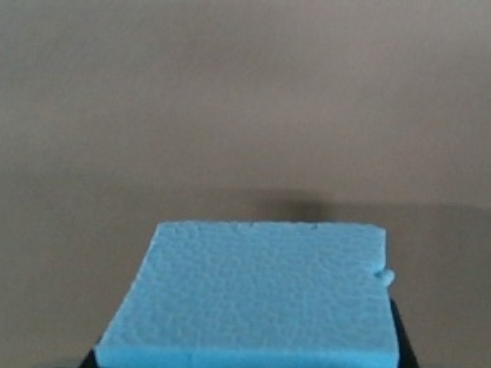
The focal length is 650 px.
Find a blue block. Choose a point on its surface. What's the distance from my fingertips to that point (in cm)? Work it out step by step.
Where the fingertips would meet: at (261, 356), depth ≈ 16.4 cm
Blue block: at (248, 353), depth ≈ 11.9 cm
Forward = object depth − fingertip depth = 11.9 − 16.4 = -4.5 cm
Right of the fingertips ≈ 0.0 cm
Down from the fingertips ≈ -1.7 cm
Straight-line distance = √(forward² + right² + down²) = √((-4.5)² + 0.0² + (-1.7)²) = 4.8 cm
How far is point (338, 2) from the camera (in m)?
0.185
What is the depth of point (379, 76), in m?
0.190
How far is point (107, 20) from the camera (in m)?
0.189
